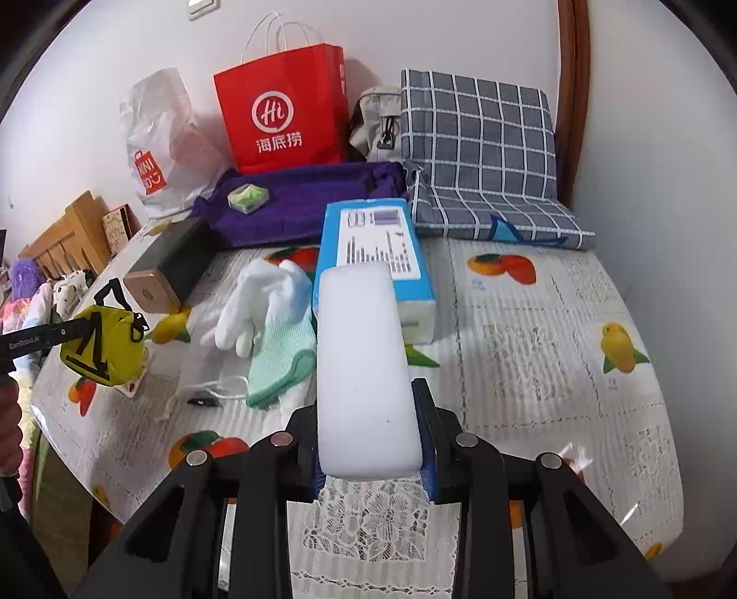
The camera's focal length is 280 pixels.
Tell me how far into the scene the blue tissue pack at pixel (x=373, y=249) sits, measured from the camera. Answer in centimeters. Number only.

23.4

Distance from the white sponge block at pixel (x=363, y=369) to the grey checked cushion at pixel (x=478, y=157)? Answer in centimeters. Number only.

43.1

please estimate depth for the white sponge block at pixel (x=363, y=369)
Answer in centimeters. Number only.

8.9

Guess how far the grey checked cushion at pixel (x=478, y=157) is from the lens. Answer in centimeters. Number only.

38.2

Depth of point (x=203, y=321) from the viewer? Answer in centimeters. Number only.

27.1

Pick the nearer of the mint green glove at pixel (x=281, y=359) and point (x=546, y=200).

mint green glove at pixel (x=281, y=359)

